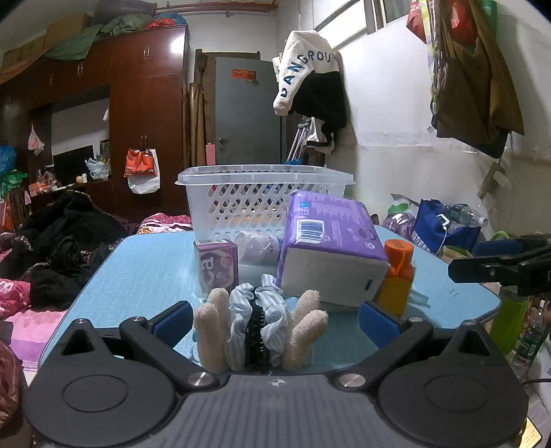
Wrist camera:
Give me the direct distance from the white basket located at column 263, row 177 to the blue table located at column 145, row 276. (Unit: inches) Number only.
8.7

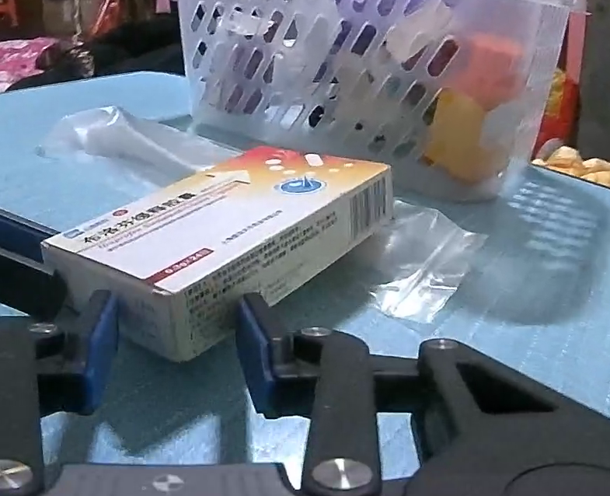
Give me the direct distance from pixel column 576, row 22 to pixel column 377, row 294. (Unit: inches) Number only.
103.1

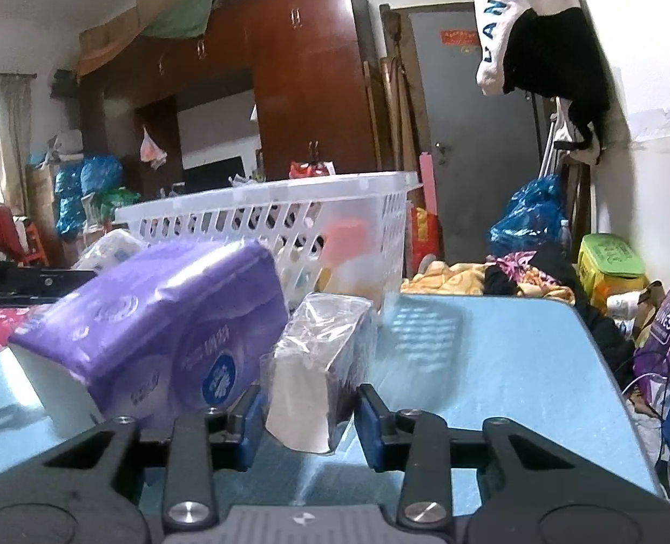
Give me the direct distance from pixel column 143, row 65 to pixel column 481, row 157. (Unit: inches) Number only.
105.7

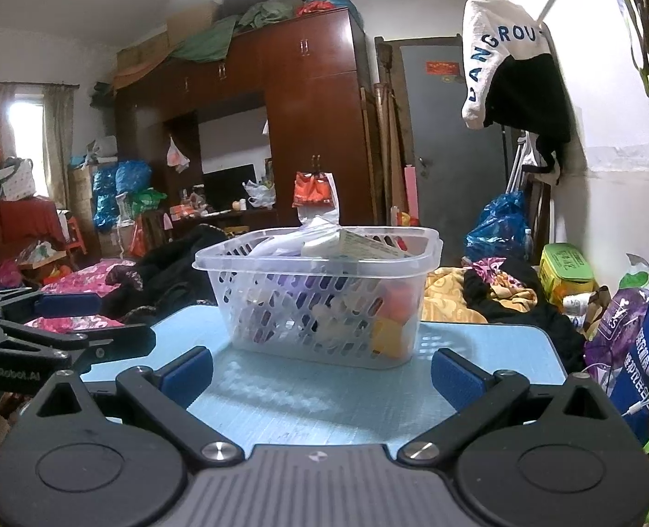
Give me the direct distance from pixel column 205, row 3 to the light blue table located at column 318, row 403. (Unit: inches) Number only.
140.8

